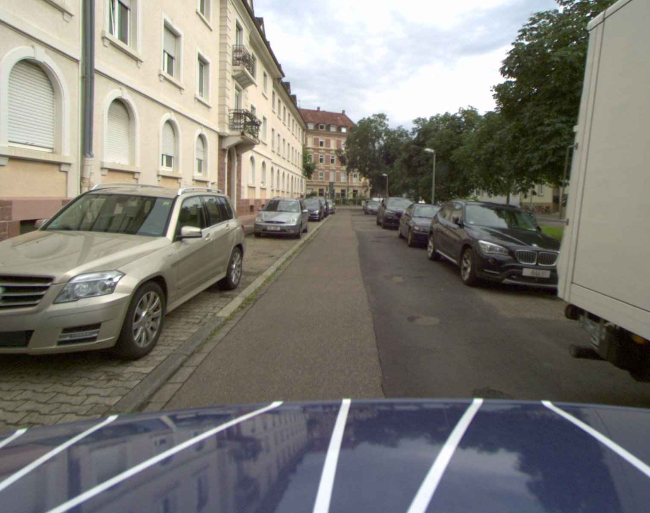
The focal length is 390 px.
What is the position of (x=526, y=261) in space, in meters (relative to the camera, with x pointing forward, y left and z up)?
(6.09, -3.22, -0.08)

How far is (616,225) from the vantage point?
241cm

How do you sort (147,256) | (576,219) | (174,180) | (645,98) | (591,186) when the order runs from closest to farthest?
(645,98) → (591,186) → (576,219) → (147,256) → (174,180)

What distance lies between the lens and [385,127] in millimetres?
50507

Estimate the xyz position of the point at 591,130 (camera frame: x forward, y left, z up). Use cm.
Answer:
(269, -198, 93)

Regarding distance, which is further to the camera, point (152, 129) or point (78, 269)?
point (152, 129)

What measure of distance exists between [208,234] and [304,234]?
35.1 ft

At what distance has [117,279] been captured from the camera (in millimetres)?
3729

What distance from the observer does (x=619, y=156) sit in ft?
7.85

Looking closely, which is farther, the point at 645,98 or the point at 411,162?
the point at 411,162

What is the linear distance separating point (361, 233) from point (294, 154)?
26155mm

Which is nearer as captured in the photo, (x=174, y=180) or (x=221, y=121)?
(x=174, y=180)

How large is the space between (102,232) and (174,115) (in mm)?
8155

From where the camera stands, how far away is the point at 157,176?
37.8ft

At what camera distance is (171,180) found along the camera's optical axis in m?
12.5

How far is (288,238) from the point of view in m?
15.4

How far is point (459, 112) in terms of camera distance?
27.2 metres

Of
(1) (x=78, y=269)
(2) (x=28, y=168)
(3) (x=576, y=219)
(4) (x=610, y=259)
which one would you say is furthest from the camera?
(2) (x=28, y=168)

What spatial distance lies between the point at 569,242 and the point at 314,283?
5161mm

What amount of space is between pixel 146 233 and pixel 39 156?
3094mm

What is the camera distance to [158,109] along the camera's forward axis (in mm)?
11382

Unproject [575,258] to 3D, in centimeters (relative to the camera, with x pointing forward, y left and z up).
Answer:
(283, -188, -2)

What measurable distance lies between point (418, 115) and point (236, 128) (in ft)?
72.1
